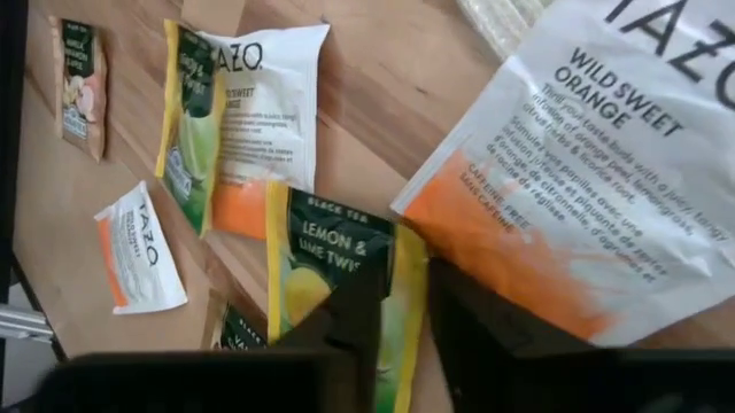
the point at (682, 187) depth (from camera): 0.076 m
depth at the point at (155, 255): 0.193 m
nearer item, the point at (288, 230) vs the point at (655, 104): The point at (655, 104)
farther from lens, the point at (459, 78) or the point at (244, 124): The point at (244, 124)
